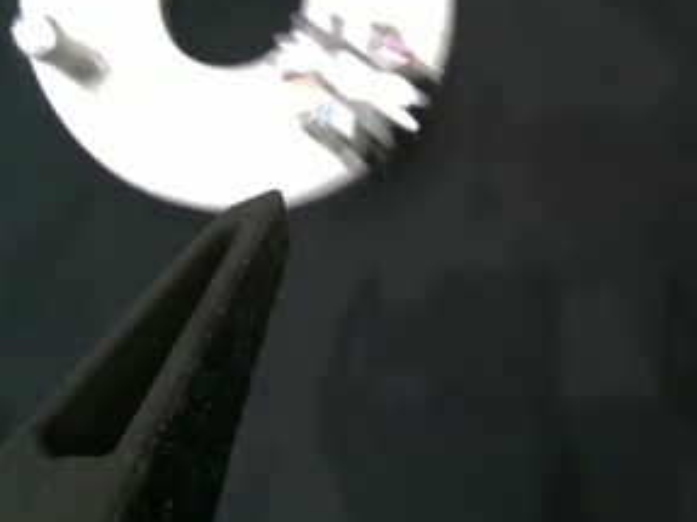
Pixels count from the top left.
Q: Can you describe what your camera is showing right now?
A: A dark, pointed gripper finger reaches in from the lower left over a dark surface. At the top is a bright, overexposed round object with a dark round opening, a short peg near its left edge and some shiny, blurry parts on its right side. The top of the round object is cut off by the edge of the view.
Q: Tell me the distance from the viewpoint to the white disc @ (115, 57). Give it in centimeters. A rough figure will do.
A: 28cm
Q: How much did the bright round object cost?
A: I can't tell that from the image.
Q: So how far away from us is point (125, 20) in this picture? Give it in centimeters. A rough figure will do.
A: 28cm
Q: For this image, determine the depth of point (246, 188). Give it in centimeters. A rough figure will do.
A: 27cm
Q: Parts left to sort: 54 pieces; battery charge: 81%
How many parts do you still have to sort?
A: I have 54 pieces left to sort.
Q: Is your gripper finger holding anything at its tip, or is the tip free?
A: The tip looks free.
